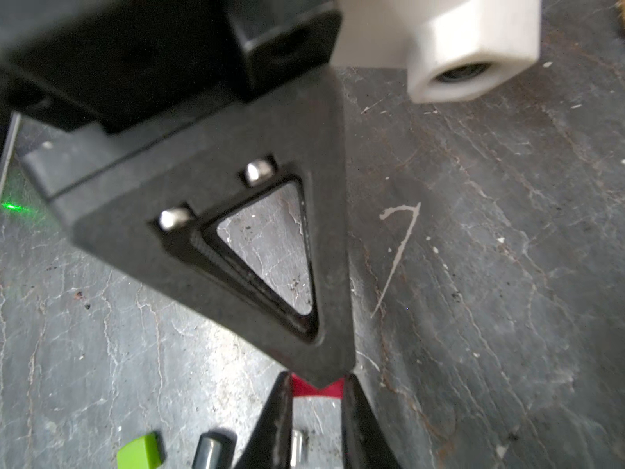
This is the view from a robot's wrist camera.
(1) Which one is deeper in the image, the spot at (x=467, y=292) or the spot at (x=382, y=154)? Use a full sentence.
Solution: Between the spot at (x=382, y=154) and the spot at (x=467, y=292), the more distant from the lens is the spot at (x=382, y=154).
(2) What's the depth to the spot at (x=429, y=451)? Roughly is fine. Use a full sentence.
Solution: The spot at (x=429, y=451) lies at roughly 12 cm from the camera.
(3) From the camera's point of view, which is nearer: the spot at (x=443, y=369) or the spot at (x=72, y=450)? Use a full sentence.
Solution: For the spot at (x=443, y=369) versus the spot at (x=72, y=450), closer to the camera is the spot at (x=443, y=369).
(4) Compute the depth of the spot at (x=465, y=272) in camera coordinates. Roughly is fine. Use a full sentence.
Solution: Relative to the camera, the spot at (x=465, y=272) sits at a depth of 14 cm.
(5) Please report the distance between the lens and the spot at (x=552, y=432). Roughly is fine. Tell me briefly.
Solution: The spot at (x=552, y=432) sits 11 cm from the camera.
(6) If I drew a straight line from the spot at (x=443, y=369) to the spot at (x=429, y=451), how long would it be? Roughly is fine. Use a full sentence.
Solution: The real-world distance between the spot at (x=443, y=369) and the spot at (x=429, y=451) is approximately 3 cm.
